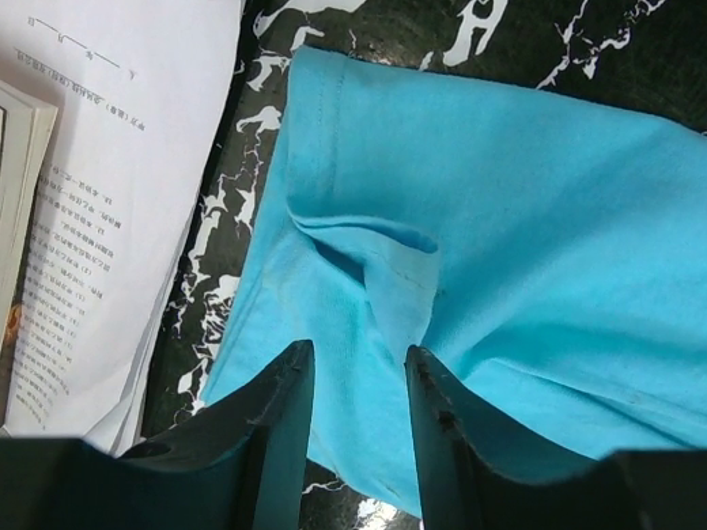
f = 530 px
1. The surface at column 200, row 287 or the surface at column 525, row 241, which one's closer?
the surface at column 525, row 241
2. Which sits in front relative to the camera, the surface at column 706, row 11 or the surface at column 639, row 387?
the surface at column 706, row 11
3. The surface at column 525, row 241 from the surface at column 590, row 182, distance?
1.2 in
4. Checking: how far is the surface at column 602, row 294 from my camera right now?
7.9 in
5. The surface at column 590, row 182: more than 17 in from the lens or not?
no
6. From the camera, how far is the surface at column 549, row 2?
7.1 in
